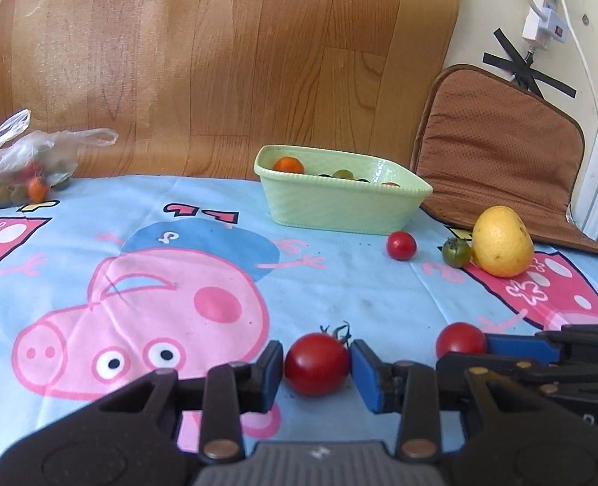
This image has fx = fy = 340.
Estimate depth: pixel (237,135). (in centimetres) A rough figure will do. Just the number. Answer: 47
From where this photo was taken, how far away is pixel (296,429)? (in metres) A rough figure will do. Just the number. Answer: 0.13
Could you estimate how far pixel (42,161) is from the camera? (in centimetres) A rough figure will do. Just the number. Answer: 33
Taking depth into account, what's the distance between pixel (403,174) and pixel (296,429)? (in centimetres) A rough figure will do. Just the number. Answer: 32
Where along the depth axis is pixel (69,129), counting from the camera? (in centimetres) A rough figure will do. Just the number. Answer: 43
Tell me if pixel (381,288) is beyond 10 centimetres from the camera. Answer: Yes.
